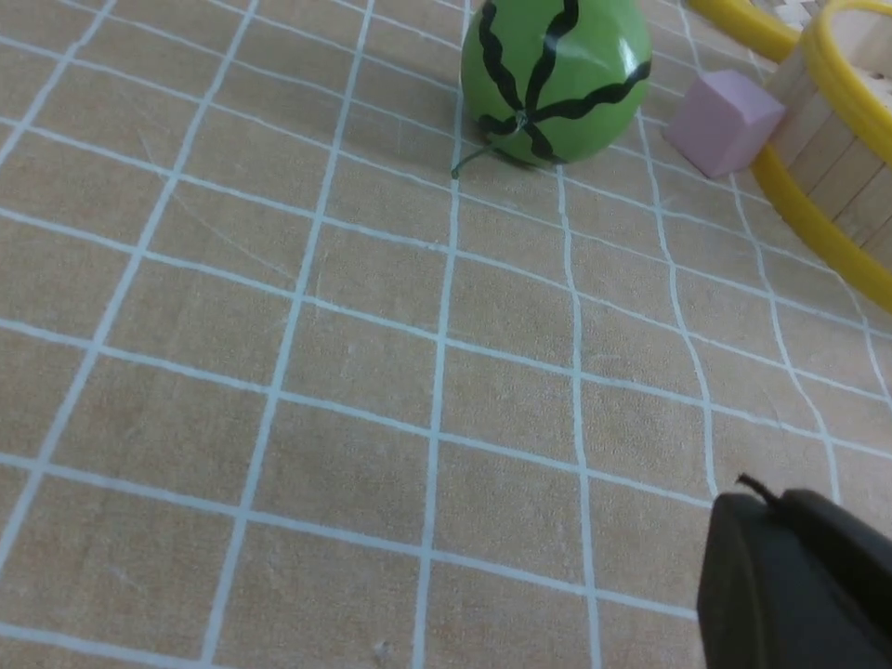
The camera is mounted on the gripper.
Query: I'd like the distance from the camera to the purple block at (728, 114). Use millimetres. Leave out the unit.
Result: 389
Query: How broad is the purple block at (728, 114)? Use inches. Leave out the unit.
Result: 2
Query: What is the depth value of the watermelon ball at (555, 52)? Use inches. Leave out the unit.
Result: 12
